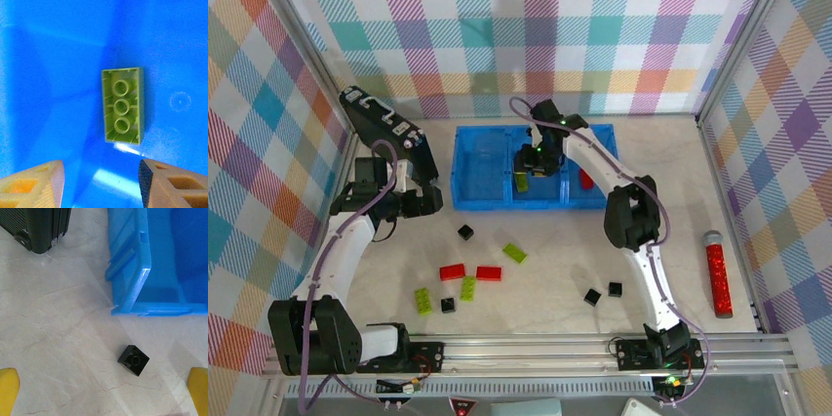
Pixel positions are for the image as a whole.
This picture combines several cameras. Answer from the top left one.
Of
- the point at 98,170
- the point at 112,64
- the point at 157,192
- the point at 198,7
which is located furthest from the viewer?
the point at 98,170

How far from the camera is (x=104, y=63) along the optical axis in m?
0.148

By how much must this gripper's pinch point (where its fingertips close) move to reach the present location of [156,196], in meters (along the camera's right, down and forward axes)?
(0.022, 0.002, -0.024)

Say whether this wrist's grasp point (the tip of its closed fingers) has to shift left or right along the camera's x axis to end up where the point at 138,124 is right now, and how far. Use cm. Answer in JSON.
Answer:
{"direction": "right", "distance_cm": 2.9}

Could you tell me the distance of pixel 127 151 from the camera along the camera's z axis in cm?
17.1

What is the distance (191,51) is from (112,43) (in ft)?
0.210

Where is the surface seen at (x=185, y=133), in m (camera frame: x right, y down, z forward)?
(0.069, 0.025, 0.146)

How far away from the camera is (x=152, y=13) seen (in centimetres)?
13.9

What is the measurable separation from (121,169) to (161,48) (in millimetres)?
124

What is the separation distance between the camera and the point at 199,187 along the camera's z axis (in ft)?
0.211

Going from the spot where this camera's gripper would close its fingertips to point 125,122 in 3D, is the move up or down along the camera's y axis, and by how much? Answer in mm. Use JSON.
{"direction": "up", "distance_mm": 19}

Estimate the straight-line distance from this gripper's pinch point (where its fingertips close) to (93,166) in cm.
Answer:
8.9

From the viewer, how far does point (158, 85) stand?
0.147m

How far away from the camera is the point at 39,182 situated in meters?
0.065

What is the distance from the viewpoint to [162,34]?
13.9cm

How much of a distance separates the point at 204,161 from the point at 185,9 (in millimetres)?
122

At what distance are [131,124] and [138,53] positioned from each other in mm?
62

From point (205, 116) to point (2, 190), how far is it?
142mm

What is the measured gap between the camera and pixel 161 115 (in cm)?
15.1

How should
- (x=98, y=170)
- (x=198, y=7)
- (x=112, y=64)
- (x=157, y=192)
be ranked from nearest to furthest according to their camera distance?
(x=157, y=192) < (x=198, y=7) < (x=112, y=64) < (x=98, y=170)

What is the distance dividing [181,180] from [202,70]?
9.4 centimetres

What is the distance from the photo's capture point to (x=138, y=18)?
0.144m

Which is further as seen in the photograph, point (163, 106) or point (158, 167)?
point (163, 106)

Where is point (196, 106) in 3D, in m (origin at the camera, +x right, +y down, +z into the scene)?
(0.074, 0.002, 0.138)

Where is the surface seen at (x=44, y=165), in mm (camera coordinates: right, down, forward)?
(-29, 30, 82)

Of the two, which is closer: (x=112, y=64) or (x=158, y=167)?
(x=158, y=167)
